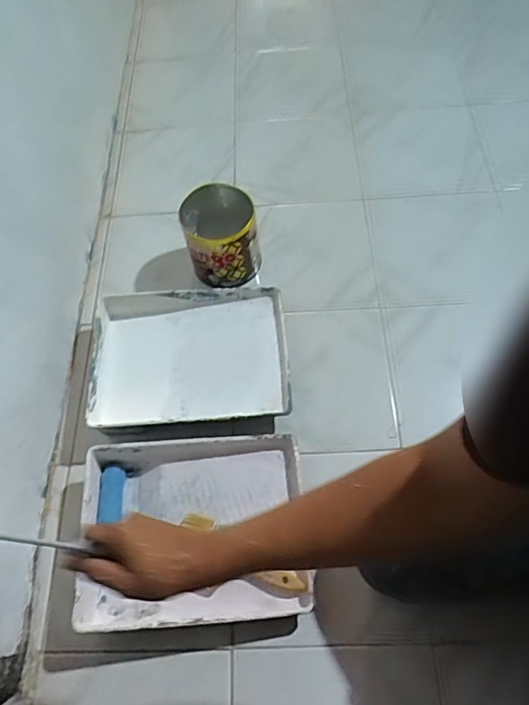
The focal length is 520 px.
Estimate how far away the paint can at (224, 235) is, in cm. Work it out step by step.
Endpoints: (219, 183), (219, 288)
Real span ~ 22.2 cm
Span in pixels = 288 - 183 = 105 px
Depth = focal length * real span / span in pixels = 520 * 22.2 / 105 = 109.9 cm
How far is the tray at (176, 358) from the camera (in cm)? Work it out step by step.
Endpoints: (92, 367), (287, 353)
Real span ~ 37.8 cm
Span in pixels = sqrt((287 - 92)**2 + (367 - 353)**2) = 196 px
Depth = focal length * real span / span in pixels = 520 * 37.8 / 196 = 100.3 cm
